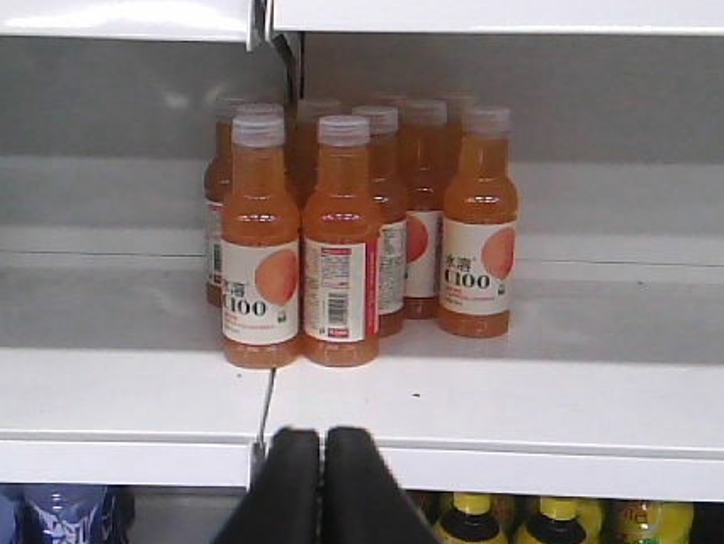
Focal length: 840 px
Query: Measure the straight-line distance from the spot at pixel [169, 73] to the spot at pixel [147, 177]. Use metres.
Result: They're about 0.108 metres apart.
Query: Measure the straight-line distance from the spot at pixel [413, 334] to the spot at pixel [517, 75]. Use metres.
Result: They're about 0.285 metres apart.
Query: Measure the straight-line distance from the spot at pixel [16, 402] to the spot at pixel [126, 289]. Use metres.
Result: They're about 0.232 metres apart.
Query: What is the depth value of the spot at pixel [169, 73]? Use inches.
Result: Depth: 32.6 inches.
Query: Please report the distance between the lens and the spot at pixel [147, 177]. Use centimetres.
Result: 85.9 centimetres.
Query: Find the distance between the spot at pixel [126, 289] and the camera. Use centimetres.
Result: Maybe 82.6 centimetres.
